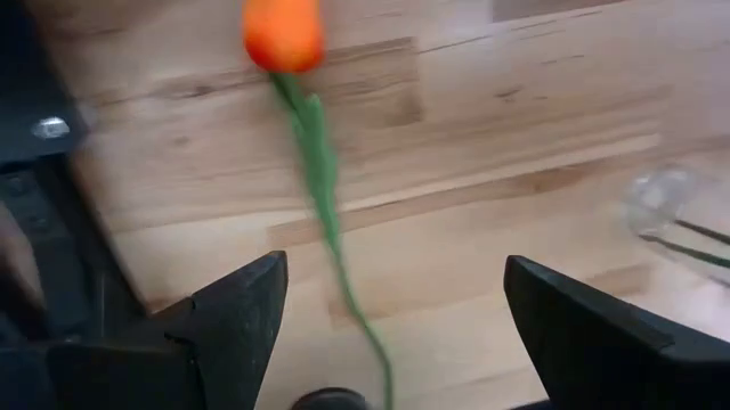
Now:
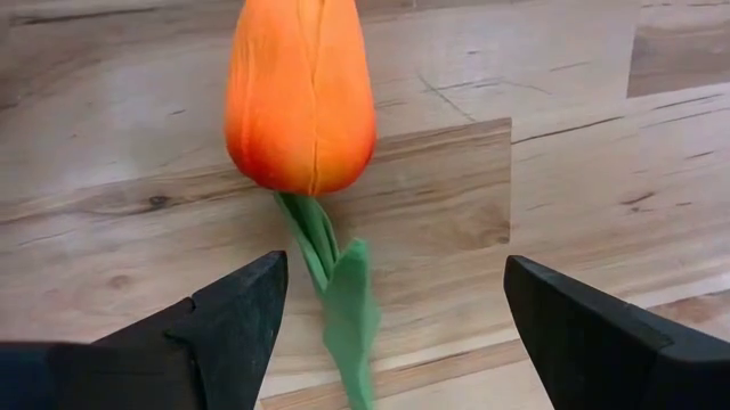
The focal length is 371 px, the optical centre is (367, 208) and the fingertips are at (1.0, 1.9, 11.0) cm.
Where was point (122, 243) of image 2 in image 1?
[182, 116]
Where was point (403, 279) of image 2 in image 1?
[354, 145]
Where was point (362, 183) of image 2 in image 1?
[322, 78]
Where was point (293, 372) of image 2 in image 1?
[288, 209]
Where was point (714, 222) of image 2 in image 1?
[566, 111]
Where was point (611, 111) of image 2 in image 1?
[482, 31]
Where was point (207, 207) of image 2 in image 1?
[232, 93]
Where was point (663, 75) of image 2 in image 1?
[514, 7]
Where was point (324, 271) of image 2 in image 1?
[301, 131]
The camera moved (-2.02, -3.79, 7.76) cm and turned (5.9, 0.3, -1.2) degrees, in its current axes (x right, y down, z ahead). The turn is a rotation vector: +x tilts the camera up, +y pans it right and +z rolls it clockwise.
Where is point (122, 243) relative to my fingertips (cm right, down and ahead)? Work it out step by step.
In image 1: (182, 116)
Lens distortion: small
With the camera's turn undone = (182, 116) rotated by (-5.9, -0.3, 1.2) degrees = (185, 152)
Shift in y = 152 - 243 = -91 px
Pixels from centre = 152 - 208 = -56 px
Depth = (focal length · move down - pixels from centre · move ahead) / shift = (371 · (-3.79) - (-56) · 7.76) / (-91) = (-1406.09 - (-434.56)) / (-91) = -971.53 / (-91) = 10.7 cm
Right of the camera = (x - centre x) · depth / focal length = (122 - 367) · 10.7 / 371 = -7.1 cm
Down from the camera = (y - centre y) · depth / focal length = (243 - 208) · 10.7 / 371 = 1.0 cm
Offset = (right, down, depth) - fingertips = (-7.1, 1.0, 10.7) - (1.0, 1.9, 11.0) = (-8.1, -0.9, -0.3) cm
Would the fingertips close on that exact spot? no
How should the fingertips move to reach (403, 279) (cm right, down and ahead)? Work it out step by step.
In image 1: (354, 145)
Lens distortion: small
With the camera's turn undone = (354, 145) rotated by (-5.9, -0.3, 1.2) degrees = (353, 183)
Shift in y = 183 - 279 = -96 px
Pixels from centre = 183 - 208 = -25 px
Depth = (focal length · move down - pixels from centre · move ahead) / shift = (371 · (-3.79) - (-25) · 7.76) / (-96) = (-1406.09 - (-194)) / (-96) = -1212.09 / (-96) = 12.6 cm
Right of the camera = (x - centre x) · depth / focal length = (403 - 367) · 12.6 / 371 = 1.2 cm
Down from the camera = (y - centre y) · depth / focal length = (279 - 208) · 12.6 / 371 = 2.4 cm
Offset = (right, down, depth) - fingertips = (1.2, 2.4, 12.6) - (1.0, 1.9, 11.0) = (0.2, 0.5, 1.6) cm
Would the fingertips close on that exact spot? maybe
